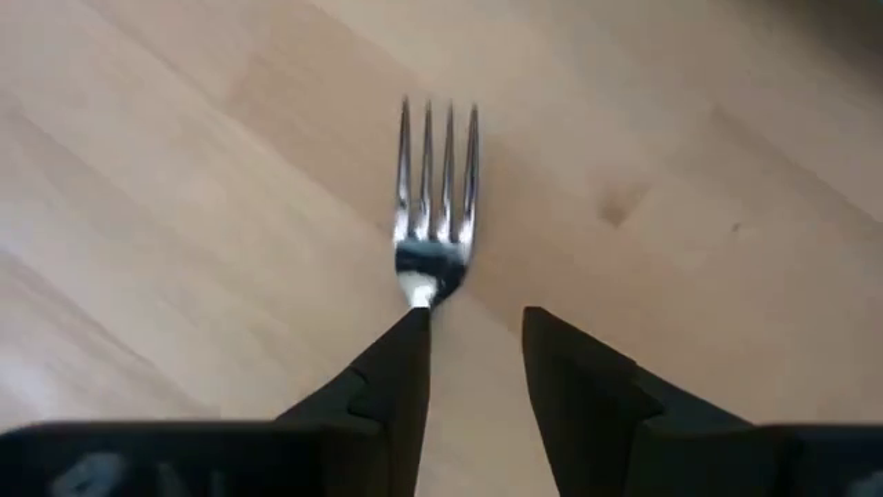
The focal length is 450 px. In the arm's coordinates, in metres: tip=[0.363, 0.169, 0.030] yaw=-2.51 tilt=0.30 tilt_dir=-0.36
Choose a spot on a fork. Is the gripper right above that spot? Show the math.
Fork: at (433, 249)
Going straight down, the gripper lands at: (490, 292)
Error right in the picture ~ -0.018 m
Error up in the picture ~ 0.014 m
Picture right, in the arm's axes = (cos(yaw), sin(yaw)) = (cos(-2.51), sin(-2.51)) = (-0.807, -0.590)
Picture up, in the arm's axes = (-sin(yaw), cos(yaw)) = (0.590, -0.807)
Move = error right * picture right + error up * picture up = -0.018 * (-0.807, -0.590) + 0.014 * (0.590, -0.807) = (0.023, -0.001) m
New position = tip + move = (0.363, 0.169) + (0.023, -0.001) = (0.386, 0.168) m
Distance to move = sqrt(0.023**2 + (-0.001)**2) = 0.023 m
Lined up (within 0.02 m)? 0.023 >= 0.02, so no
